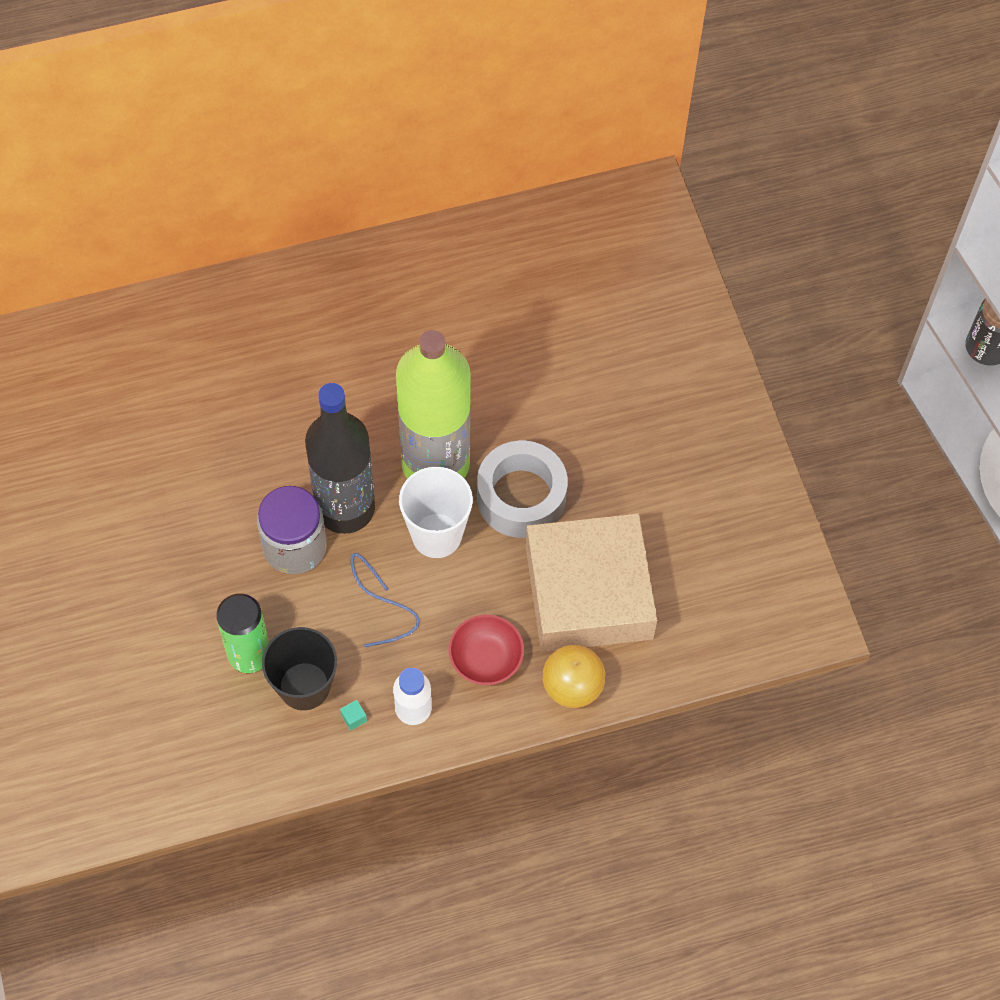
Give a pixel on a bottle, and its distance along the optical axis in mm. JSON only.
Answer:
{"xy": [340, 464], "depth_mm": 2454}

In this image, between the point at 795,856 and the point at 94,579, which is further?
the point at 795,856

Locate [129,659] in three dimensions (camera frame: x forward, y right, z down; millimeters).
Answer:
(2549, -454, 196)

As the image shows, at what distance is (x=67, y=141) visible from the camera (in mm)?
2470

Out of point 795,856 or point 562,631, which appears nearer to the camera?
point 562,631

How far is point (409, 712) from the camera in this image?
8.132 feet

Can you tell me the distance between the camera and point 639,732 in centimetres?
319.8

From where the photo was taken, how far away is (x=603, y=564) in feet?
8.343

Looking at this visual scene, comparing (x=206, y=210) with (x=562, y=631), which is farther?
(x=206, y=210)

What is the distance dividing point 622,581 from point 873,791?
2.725 feet

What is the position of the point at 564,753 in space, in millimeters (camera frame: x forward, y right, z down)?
(3181, 99, 388)

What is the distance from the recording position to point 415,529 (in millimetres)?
2523

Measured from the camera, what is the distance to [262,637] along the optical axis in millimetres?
2474

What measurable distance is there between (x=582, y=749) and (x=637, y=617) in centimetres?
71.4

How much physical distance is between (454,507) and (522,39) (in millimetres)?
583

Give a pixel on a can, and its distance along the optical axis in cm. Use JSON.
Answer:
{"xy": [242, 632], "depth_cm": 242.5}

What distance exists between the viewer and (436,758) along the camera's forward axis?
2501 mm

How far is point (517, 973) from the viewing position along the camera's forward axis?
3036 mm

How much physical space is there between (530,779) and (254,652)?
796mm
